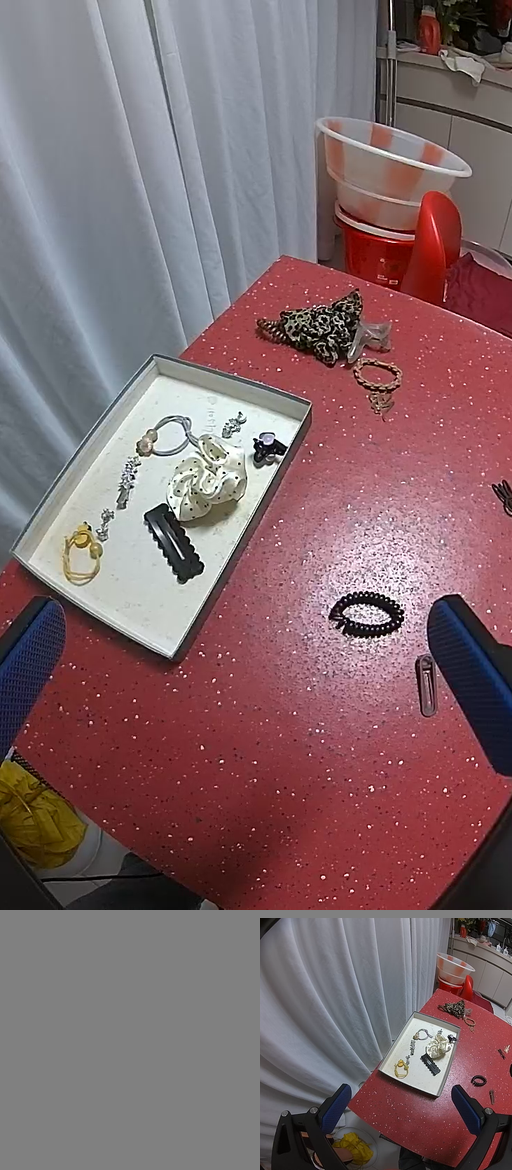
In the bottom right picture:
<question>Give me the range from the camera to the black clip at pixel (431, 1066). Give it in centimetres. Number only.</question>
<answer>38.1</answer>
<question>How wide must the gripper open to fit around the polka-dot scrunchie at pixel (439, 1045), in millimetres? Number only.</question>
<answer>88</answer>
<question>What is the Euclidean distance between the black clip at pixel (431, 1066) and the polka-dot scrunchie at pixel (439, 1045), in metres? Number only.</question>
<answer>0.072</answer>
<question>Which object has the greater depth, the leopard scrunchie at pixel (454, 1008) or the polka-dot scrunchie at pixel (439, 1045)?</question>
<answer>leopard scrunchie</answer>
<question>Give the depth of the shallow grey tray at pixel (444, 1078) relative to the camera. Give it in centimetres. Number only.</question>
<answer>36.2</answer>
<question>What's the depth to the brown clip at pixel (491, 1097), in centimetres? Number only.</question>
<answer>30.9</answer>
